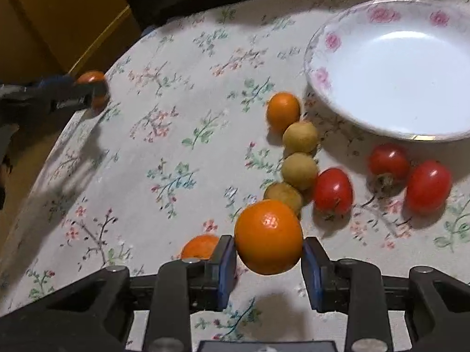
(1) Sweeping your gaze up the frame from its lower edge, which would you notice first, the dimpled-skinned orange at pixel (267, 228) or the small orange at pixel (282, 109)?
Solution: the dimpled-skinned orange
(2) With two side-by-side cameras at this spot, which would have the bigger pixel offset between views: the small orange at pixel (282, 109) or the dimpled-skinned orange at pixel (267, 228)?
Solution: the dimpled-skinned orange
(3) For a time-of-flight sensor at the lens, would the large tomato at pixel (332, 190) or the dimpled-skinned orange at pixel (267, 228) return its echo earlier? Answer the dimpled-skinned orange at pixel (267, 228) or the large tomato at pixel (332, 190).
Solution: the dimpled-skinned orange
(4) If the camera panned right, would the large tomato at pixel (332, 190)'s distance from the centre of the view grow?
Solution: no
